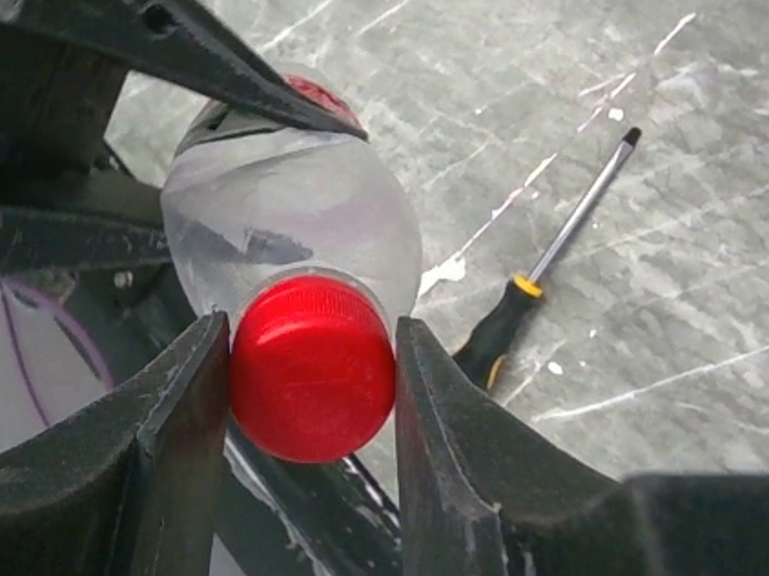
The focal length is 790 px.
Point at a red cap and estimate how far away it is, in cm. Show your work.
Position in the image: (308, 347)
Opposite edges: (312, 276), (312, 462)
Size in the image = 462 - 276 = 186 px
Physical size: about 3.4 cm
Depth = focal length * physical size / size in the image = 790 * 3.4 / 186 = 14.4 cm
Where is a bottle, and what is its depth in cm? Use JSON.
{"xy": [287, 214], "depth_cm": 19.7}
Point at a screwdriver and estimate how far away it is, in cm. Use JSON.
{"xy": [518, 301], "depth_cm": 43.1}
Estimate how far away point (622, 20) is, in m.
0.421
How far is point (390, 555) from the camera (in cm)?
48.5
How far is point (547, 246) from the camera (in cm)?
43.3
